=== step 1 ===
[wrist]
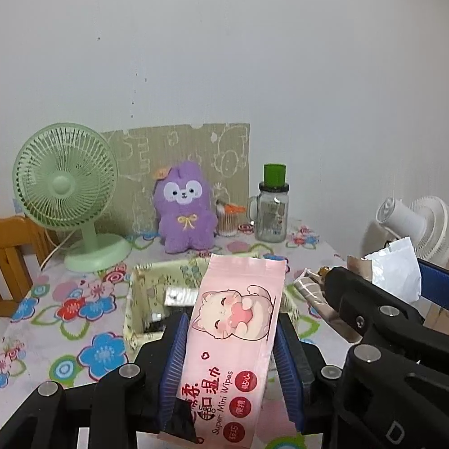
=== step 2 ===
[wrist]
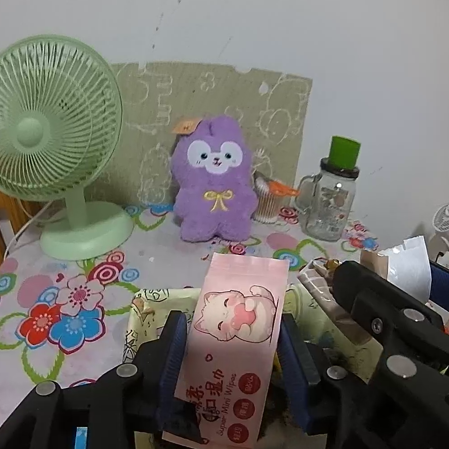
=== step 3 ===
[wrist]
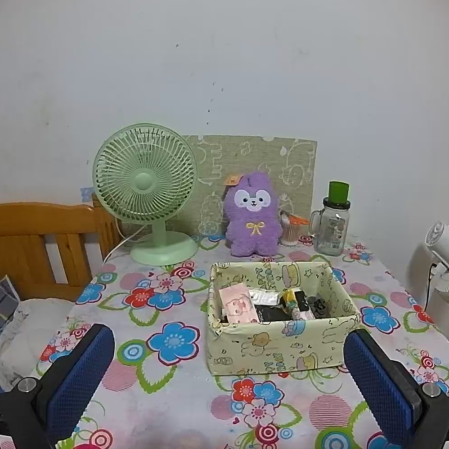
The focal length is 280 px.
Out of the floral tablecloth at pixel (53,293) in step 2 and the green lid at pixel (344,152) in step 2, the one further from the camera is the green lid.
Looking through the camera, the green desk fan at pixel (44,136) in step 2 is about 23.9 cm away.
